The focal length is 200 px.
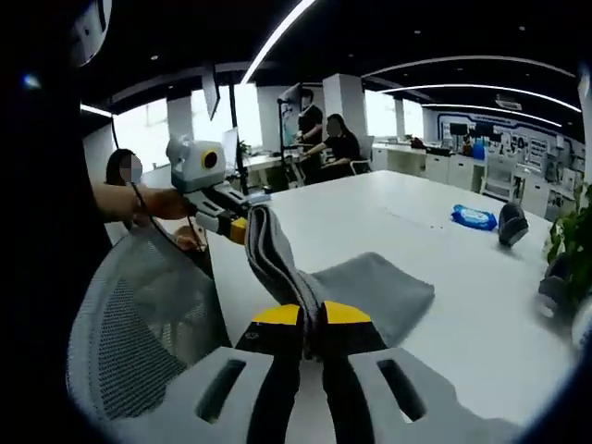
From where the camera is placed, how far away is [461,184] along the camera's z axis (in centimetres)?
203.9

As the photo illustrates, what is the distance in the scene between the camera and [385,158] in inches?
124.93

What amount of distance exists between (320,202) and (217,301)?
1.843 ft

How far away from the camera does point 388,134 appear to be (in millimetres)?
5372

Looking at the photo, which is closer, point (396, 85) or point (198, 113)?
point (198, 113)

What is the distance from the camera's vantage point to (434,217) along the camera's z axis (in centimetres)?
56.3

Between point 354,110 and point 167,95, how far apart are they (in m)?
4.48

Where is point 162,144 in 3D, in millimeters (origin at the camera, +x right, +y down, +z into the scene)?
(-3300, -1621, 3343)

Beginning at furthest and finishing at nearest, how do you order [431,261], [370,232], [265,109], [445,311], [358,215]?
1. [265,109]
2. [358,215]
3. [370,232]
4. [431,261]
5. [445,311]

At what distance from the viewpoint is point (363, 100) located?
163.38 inches

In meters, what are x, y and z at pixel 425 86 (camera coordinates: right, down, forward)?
(3.321, -3.603, 3.784)

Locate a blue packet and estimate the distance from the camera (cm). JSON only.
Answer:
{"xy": [474, 217], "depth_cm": 47.7}

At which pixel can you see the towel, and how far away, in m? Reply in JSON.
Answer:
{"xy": [379, 287], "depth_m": 0.310}

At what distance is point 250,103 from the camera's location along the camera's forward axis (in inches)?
158.61

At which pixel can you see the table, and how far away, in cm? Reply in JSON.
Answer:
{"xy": [462, 268], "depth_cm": 32.3}

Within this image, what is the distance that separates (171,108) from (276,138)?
2768mm

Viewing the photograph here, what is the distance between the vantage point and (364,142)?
2.50 metres

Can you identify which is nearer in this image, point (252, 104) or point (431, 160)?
point (431, 160)

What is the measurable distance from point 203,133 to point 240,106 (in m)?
1.07

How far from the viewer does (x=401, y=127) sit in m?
5.51
